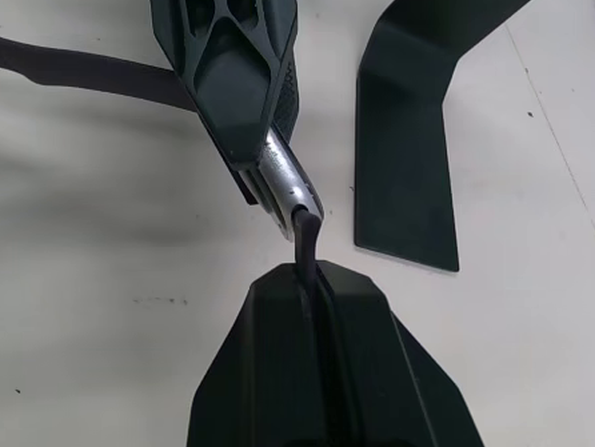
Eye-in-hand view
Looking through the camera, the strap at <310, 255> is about 9.0 cm away.
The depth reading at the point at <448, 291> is 22.8 cm.
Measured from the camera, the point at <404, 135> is 25.2 cm away.
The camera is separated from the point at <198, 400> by 6.6 cm.
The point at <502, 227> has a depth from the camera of 26.4 cm.
